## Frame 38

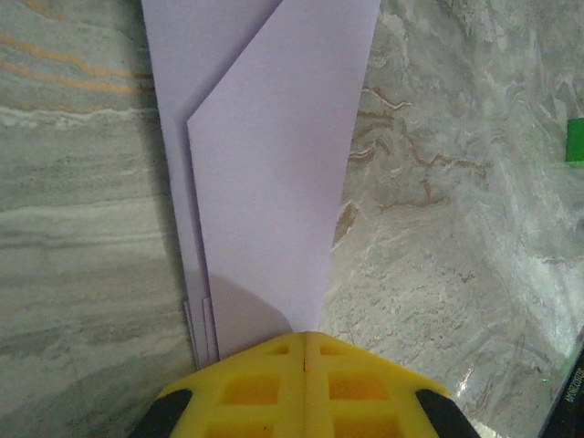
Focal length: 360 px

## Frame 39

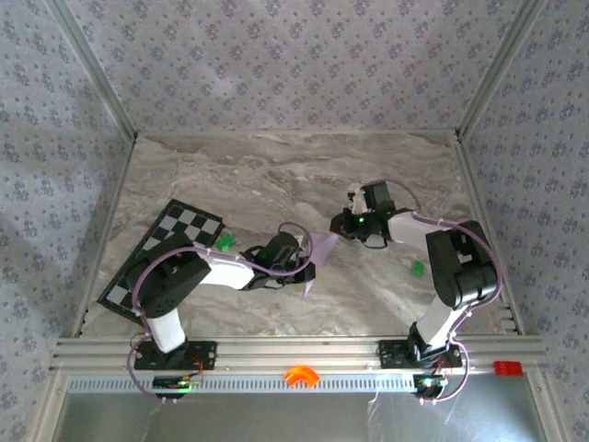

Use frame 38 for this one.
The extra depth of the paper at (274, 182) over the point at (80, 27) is 2.6 centimetres.
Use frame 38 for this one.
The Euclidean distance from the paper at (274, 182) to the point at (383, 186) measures 4.6 centimetres.
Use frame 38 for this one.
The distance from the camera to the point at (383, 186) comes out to 11.8 centimetres.
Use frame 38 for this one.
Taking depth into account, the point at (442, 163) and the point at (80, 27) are 12.6 centimetres apart.
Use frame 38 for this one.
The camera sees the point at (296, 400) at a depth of 6.1 centimetres.
